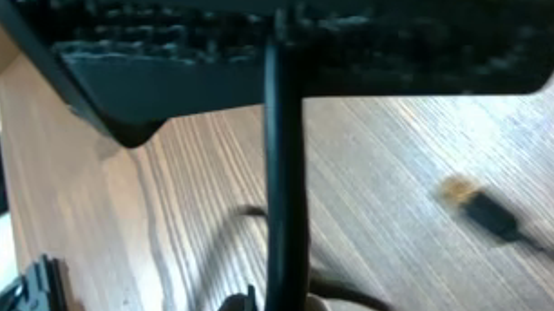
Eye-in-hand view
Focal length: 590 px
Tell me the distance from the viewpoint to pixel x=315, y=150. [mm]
Approx. 484 mm.
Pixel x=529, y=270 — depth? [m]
Approx. 0.36 m.
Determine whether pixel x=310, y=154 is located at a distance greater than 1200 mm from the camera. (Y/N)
N.
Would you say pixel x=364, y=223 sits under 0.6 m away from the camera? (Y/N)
Y.
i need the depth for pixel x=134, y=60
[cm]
Approx. 10 cm.
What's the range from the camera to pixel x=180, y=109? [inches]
Approx. 4 in.
